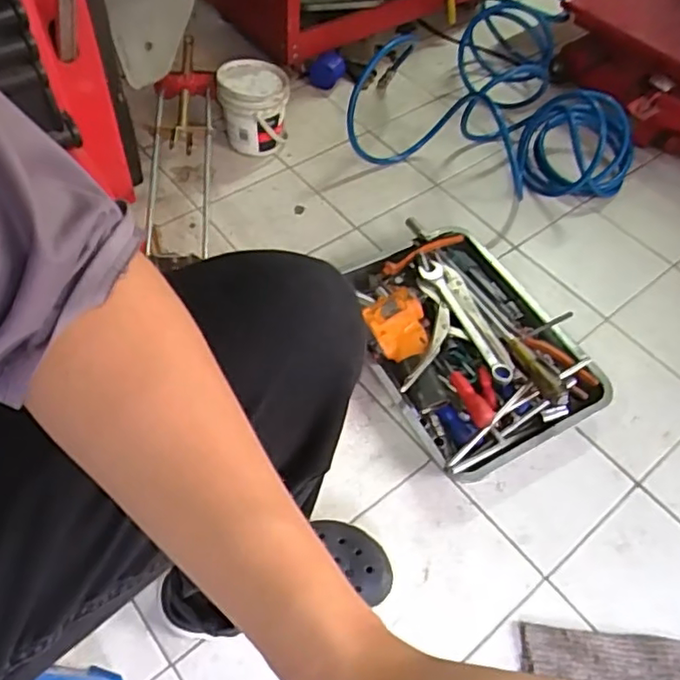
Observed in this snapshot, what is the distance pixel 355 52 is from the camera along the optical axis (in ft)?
4.292

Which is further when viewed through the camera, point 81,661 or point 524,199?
point 524,199

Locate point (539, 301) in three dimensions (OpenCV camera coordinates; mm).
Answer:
(332, -64, 1008)

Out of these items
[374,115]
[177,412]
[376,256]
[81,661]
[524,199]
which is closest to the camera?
[177,412]

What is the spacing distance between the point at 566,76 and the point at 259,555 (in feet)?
4.867

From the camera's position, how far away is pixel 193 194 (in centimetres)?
108.1

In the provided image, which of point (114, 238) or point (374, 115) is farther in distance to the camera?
point (374, 115)

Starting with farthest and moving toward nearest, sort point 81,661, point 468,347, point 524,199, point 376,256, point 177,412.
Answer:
point 524,199, point 376,256, point 468,347, point 81,661, point 177,412

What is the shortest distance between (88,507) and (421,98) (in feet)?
3.938

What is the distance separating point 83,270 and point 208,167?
0.908 metres

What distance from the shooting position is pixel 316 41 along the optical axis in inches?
52.02

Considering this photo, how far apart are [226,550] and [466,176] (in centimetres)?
106.8

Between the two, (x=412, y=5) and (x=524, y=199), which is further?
(x=412, y=5)

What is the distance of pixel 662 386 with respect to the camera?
3.035 feet

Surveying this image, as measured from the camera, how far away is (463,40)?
4.647 ft

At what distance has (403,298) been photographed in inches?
33.83

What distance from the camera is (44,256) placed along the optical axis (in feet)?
0.739

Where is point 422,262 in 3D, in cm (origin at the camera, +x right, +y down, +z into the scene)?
(12.7, -12.0, 93.8)

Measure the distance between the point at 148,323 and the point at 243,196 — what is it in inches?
34.63

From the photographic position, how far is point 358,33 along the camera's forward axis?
1338 mm

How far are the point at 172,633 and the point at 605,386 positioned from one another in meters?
0.639

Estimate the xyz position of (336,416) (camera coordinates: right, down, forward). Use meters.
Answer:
(-0.002, 0.046, 0.364)

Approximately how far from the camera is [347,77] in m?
1.323
